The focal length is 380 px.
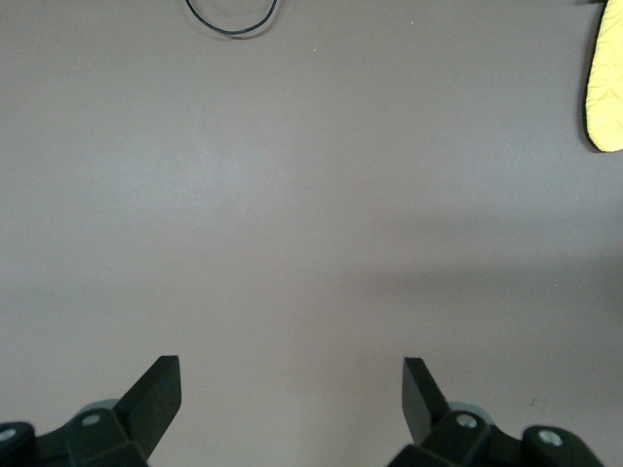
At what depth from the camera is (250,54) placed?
59.2 cm

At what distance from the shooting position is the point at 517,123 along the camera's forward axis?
1.933 feet

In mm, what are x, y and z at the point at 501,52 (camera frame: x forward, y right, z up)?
(579, 294, 281)

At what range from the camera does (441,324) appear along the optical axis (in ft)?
2.047

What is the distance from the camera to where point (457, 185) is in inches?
23.68

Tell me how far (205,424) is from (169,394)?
0.598 metres

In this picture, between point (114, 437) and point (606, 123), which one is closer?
point (114, 437)

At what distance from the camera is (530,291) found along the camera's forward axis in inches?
24.19

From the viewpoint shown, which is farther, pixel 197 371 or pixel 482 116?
pixel 197 371

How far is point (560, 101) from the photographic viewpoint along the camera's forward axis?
0.584 m

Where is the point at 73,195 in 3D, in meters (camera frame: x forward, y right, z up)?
(0.623, -0.393, 0.063)

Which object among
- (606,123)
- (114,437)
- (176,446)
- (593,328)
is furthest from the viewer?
(176,446)

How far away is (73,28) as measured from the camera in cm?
59.7

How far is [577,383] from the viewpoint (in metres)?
0.627

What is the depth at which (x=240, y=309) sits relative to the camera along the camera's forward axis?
0.633 m

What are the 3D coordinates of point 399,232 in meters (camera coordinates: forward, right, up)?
(0.611, 0.142, 0.001)

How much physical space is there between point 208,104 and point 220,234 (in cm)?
20.8

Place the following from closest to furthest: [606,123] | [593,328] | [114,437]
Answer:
[114,437] → [606,123] → [593,328]

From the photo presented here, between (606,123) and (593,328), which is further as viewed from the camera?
(593,328)

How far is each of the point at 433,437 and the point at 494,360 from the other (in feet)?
2.011

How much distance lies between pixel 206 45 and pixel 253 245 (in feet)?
1.060

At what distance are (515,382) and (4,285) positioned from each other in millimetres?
885

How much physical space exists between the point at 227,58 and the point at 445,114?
0.353 metres
